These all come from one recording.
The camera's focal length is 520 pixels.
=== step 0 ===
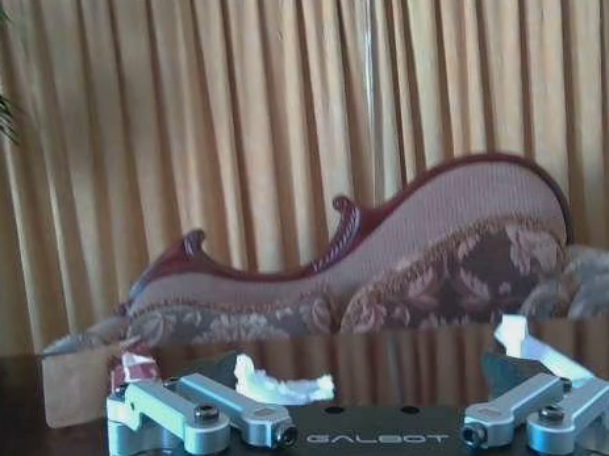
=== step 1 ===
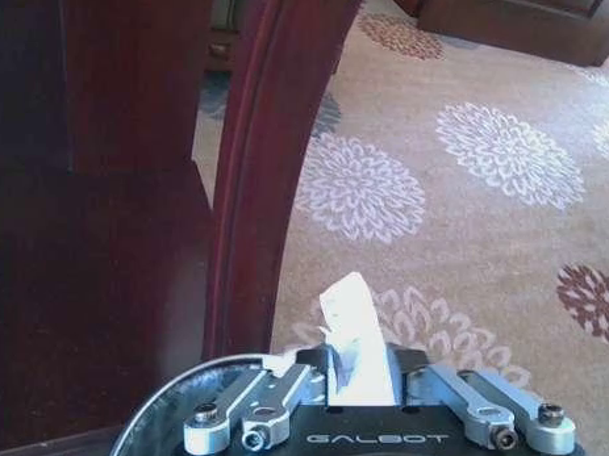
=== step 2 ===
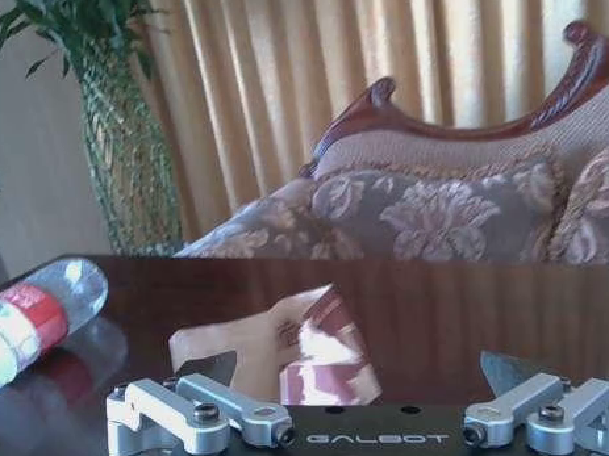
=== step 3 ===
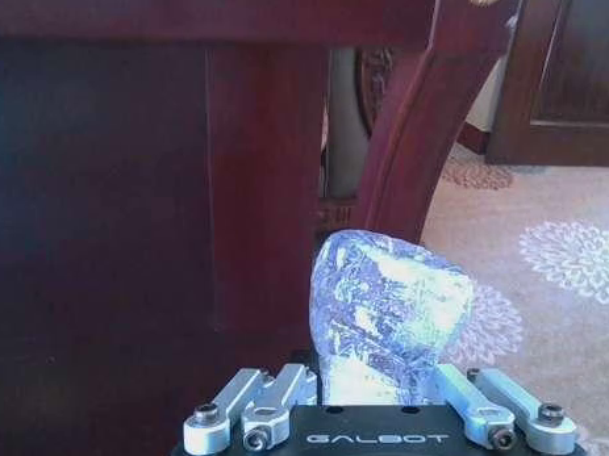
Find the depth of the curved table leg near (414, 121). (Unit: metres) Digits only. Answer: 0.42
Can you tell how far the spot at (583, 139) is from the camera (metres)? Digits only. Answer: 1.95
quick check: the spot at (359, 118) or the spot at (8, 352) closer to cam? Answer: spot at (8, 352)
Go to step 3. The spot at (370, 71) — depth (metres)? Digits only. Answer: 1.12
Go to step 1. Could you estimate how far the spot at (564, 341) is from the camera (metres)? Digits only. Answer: 0.92
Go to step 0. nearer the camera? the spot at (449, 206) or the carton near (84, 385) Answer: carton near (84, 385)
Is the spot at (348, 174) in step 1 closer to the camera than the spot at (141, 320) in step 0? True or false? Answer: True
